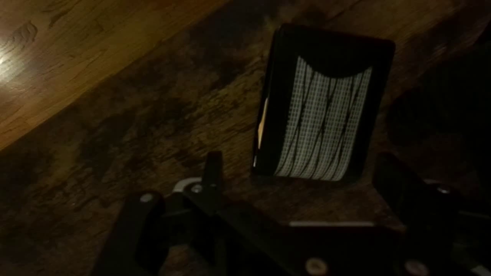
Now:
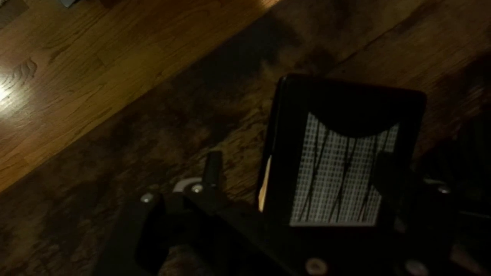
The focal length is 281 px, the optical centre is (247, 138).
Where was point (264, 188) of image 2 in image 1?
[262, 123]
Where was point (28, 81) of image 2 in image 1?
[29, 45]
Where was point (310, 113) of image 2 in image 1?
[299, 57]
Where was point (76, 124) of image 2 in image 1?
[77, 89]
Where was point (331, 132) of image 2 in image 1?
[316, 73]
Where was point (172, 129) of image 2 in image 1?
[188, 72]
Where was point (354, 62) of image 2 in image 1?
[341, 20]
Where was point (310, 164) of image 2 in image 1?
[299, 99]
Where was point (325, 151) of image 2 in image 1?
[311, 88]
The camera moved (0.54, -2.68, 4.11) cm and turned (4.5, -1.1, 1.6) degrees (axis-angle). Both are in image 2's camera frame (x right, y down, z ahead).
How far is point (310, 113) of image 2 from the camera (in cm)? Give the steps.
Match in image 1: (299, 57)
Lens distortion: small
Corrected for the turn = (299, 57) rotated by (-4.5, 1.1, -1.6) degrees = (302, 79)
Disparity in y = 79 - 113 = -34 px
Pixels from centre = 79 - 138 = -59 px
Depth = (focal length * move down - pixels from centre * move ahead) / disparity = (281 * (-2.68) - (-59) * 4.11) / (-34) = (-753.08 - (-242.49)) / (-34) = -510.59 / (-34) = 15.0 cm
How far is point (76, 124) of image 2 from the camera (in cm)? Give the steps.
Match in image 1: (77, 89)
Lens distortion: small
Corrected for the turn = (77, 89) rotated by (-4.5, 1.1, -1.6) degrees = (85, 116)
Disparity in x = 85 - 76 = 9 px, too small to triangulate
Depth by eye: about 93.6 cm
